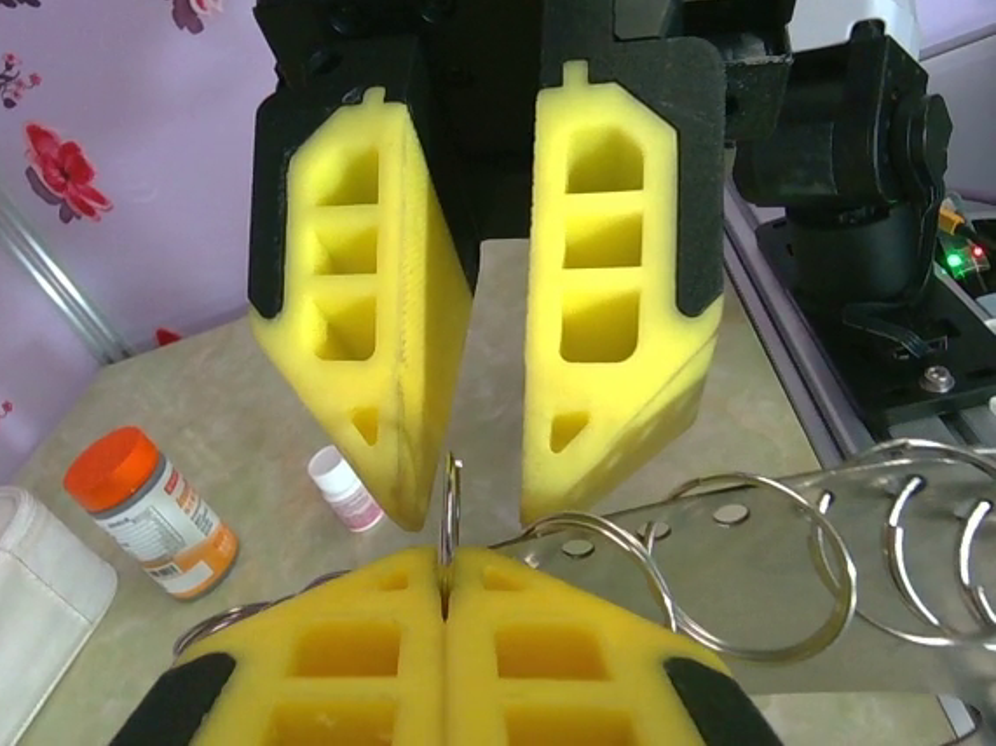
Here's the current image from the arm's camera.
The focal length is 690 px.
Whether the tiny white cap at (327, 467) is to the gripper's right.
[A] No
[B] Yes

[A] No

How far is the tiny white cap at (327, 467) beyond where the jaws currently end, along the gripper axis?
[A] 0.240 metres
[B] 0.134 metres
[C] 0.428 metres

[A] 0.240 metres

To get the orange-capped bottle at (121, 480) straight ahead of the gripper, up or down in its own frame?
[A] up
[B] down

[B] down

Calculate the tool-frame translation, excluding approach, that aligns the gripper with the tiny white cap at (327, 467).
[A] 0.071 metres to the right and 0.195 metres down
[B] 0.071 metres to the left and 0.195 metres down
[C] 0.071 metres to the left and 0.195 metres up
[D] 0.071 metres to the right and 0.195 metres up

[B] 0.071 metres to the left and 0.195 metres down

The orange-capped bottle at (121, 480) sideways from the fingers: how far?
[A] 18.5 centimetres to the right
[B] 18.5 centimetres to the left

[B] 18.5 centimetres to the left

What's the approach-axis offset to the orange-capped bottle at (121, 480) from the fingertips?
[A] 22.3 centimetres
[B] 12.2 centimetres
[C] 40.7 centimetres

[A] 22.3 centimetres

